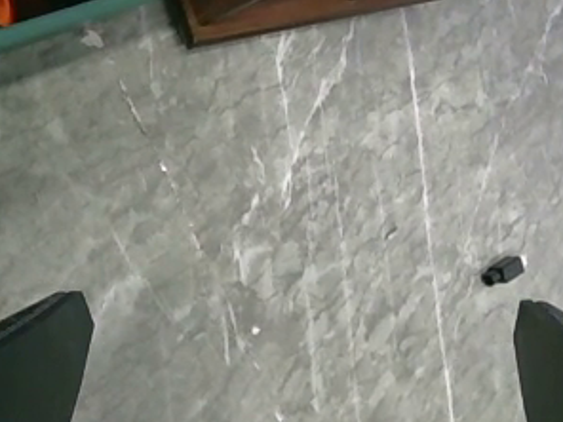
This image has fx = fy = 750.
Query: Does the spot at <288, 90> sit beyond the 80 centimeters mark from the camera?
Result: no
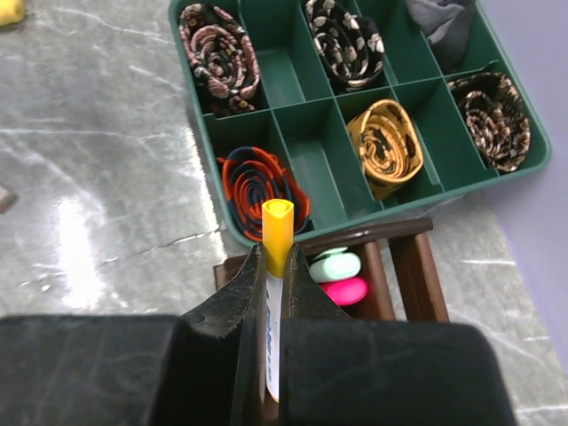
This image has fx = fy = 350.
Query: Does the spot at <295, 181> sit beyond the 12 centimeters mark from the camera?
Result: yes
